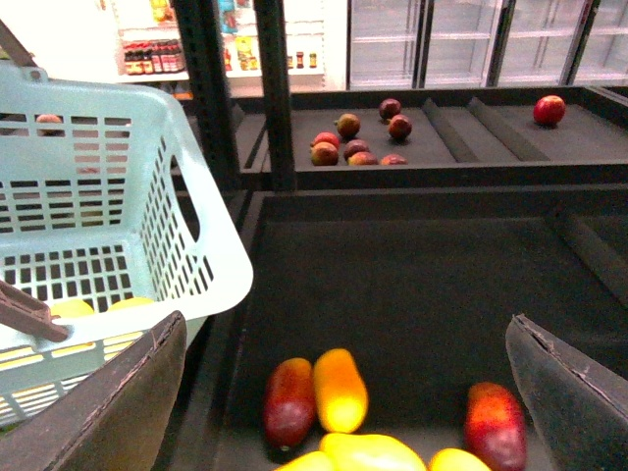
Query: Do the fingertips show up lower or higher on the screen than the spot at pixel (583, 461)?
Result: higher
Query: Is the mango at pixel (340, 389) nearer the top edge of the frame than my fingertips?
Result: no
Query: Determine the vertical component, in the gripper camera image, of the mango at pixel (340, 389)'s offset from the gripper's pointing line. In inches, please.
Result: down by 13.4
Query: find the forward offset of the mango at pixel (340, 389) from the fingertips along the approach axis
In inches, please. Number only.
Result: 10.1
